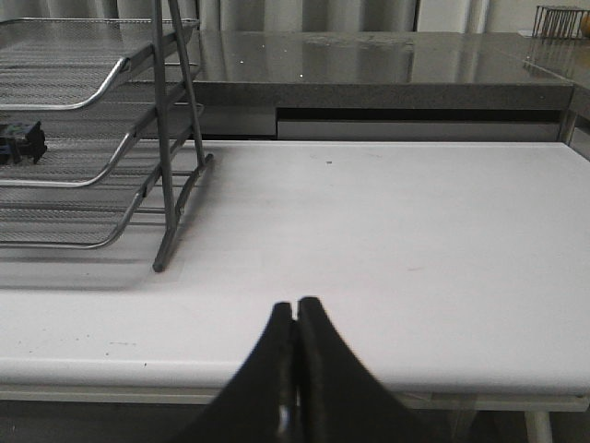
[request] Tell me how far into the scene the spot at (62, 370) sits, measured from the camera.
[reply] The spot at (62, 370) sits about 0.336 m away.
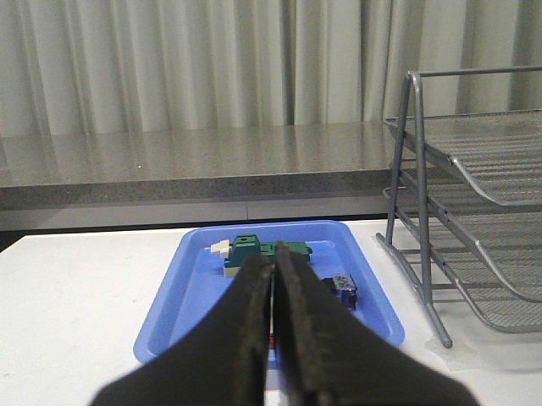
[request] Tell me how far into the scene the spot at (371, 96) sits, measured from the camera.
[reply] The spot at (371, 96) sits about 1.135 m away.
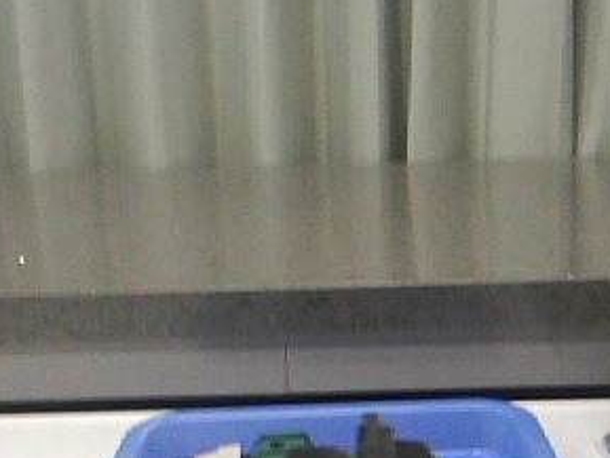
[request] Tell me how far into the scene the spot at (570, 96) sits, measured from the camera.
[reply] The spot at (570, 96) sits about 1.153 m away.
